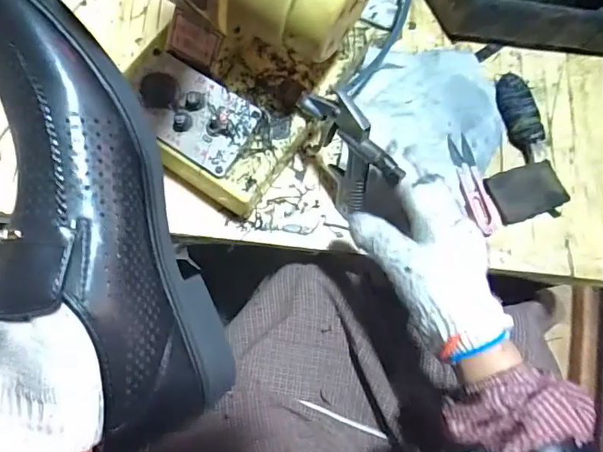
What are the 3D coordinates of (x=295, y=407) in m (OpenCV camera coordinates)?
(-0.008, 0.160, 0.427)

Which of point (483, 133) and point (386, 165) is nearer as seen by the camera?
point (386, 165)

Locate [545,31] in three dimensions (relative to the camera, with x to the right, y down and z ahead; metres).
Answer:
(0.251, -0.205, 0.532)

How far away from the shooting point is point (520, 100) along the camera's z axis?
0.505 m

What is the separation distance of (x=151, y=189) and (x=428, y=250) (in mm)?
203

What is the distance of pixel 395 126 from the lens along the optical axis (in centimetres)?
48.5

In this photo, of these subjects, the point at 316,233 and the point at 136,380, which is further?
the point at 316,233

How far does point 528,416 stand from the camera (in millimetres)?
309

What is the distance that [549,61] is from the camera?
0.549 m

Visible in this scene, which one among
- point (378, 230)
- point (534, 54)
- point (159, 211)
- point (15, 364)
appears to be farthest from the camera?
point (534, 54)

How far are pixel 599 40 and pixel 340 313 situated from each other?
0.389 metres

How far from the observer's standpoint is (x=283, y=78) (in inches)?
17.11

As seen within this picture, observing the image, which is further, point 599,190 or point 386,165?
point 599,190

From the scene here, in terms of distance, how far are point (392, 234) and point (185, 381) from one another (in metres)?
0.190

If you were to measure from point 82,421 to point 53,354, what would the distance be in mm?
39

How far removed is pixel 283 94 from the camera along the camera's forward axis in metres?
0.430

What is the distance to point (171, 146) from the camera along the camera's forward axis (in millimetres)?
398

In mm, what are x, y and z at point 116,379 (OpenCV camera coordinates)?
(-99, 82, 245)

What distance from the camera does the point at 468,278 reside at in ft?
1.177

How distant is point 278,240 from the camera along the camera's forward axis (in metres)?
0.452

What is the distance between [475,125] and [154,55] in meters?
0.321

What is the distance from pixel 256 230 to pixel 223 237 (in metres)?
0.032

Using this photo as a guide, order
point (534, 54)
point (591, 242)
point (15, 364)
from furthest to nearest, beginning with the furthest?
1. point (534, 54)
2. point (591, 242)
3. point (15, 364)
